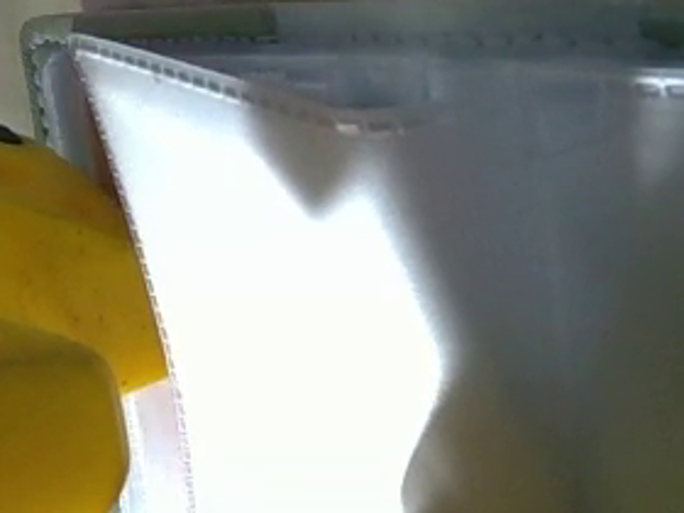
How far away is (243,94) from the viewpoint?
0.090 meters

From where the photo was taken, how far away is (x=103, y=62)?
11.2 cm

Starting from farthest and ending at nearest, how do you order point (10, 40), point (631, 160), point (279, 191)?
point (10, 40), point (279, 191), point (631, 160)

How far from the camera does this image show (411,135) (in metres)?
0.077

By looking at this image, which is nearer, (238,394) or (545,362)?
(545,362)

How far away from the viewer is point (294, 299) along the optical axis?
0.097 metres

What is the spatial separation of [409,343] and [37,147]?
67 millimetres

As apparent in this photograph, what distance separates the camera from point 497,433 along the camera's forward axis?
0.079 meters

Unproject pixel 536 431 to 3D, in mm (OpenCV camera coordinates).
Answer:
(16, 14, 77)

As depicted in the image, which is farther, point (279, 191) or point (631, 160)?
point (279, 191)

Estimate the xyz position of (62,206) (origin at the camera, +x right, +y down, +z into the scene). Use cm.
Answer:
(-3.3, -0.6, 11.3)

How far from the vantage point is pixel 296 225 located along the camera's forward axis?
9.2 centimetres

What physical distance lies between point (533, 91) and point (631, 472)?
0.096ft

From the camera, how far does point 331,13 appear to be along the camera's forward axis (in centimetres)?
8.8

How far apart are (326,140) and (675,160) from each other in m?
0.032

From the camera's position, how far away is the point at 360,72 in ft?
0.269

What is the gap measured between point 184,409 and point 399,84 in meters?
0.061

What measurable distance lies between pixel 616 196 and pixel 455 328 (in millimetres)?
20

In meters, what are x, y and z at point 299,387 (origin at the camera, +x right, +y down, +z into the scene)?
(-0.004, 0.014, 0.101)

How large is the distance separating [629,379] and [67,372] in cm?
4.5

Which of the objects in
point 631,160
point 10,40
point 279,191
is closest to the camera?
point 631,160

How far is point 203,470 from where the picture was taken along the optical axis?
12.4 centimetres

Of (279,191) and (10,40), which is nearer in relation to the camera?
(279,191)
